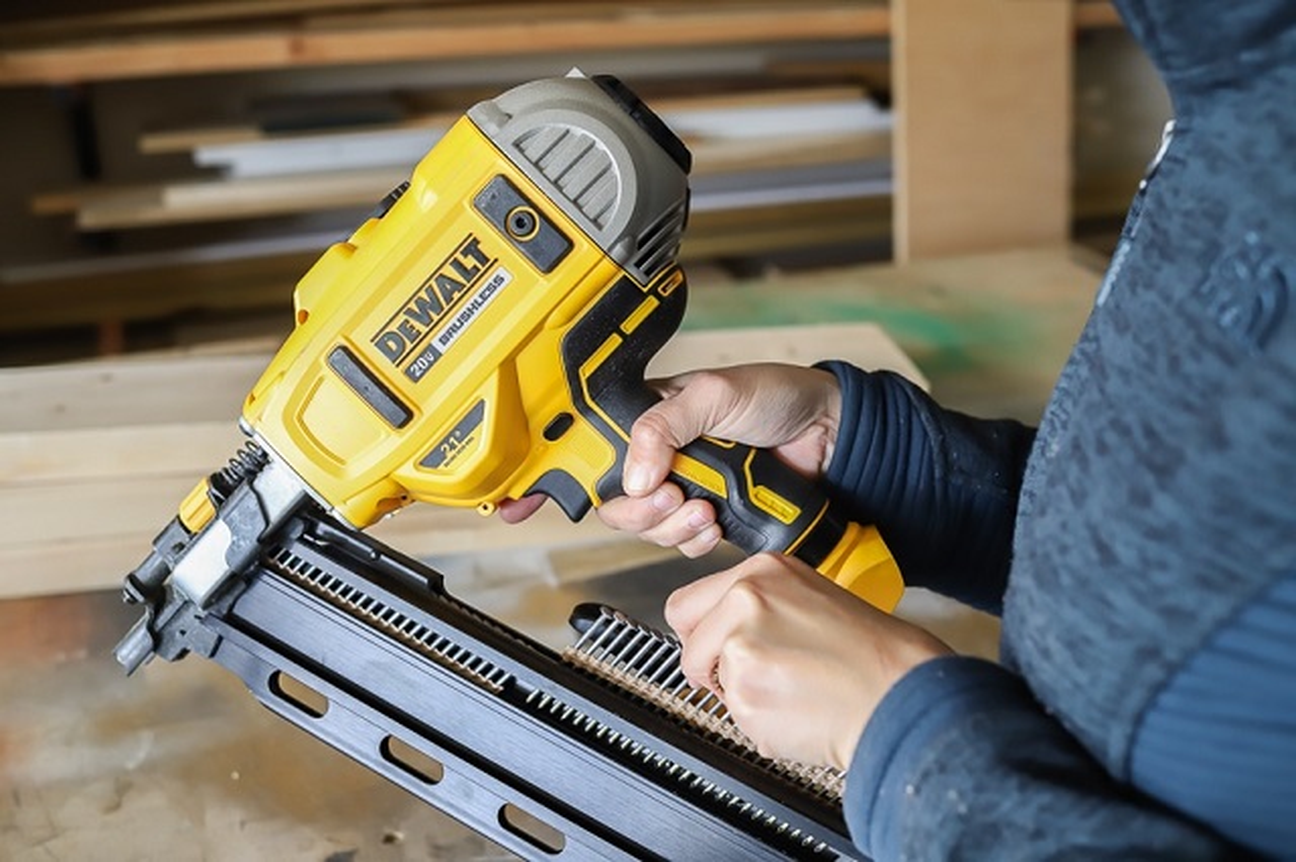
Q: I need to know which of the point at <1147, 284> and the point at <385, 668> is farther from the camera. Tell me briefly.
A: The point at <385, 668>, I'd say.
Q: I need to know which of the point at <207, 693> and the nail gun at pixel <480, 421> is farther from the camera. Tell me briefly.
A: The point at <207, 693>, I'd say.
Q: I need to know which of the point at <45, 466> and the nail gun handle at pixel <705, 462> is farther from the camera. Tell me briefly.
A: The point at <45, 466>, I'd say.
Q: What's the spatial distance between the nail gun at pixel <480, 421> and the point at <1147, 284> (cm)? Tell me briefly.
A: Close to 31.7 cm.
